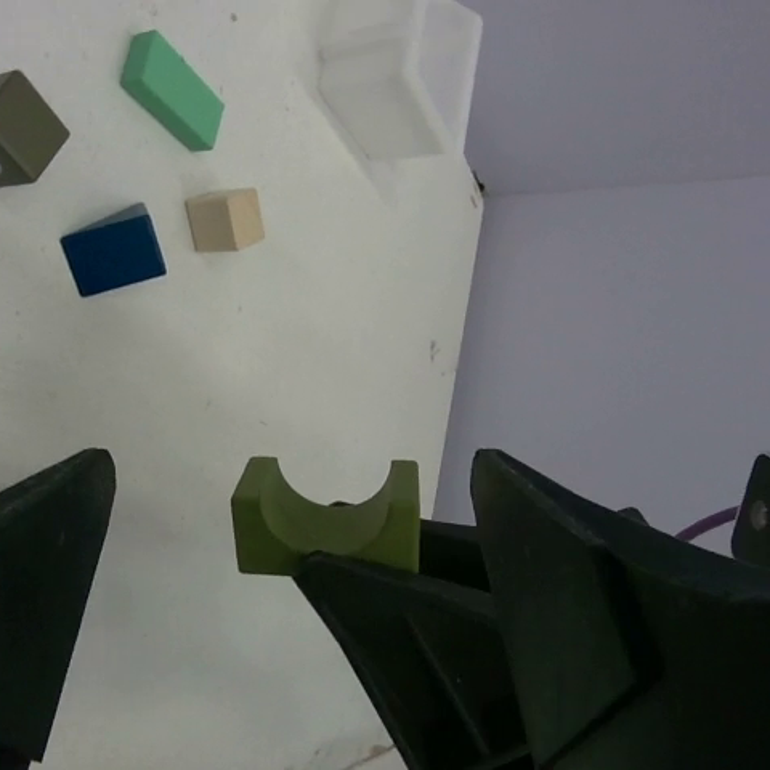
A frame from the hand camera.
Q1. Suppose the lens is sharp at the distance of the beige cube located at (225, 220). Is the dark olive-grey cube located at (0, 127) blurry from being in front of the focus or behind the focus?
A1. in front of the focus

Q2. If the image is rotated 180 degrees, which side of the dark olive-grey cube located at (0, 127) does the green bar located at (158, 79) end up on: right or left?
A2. left

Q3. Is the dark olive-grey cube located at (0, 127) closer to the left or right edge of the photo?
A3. left

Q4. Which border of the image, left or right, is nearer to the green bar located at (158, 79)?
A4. left

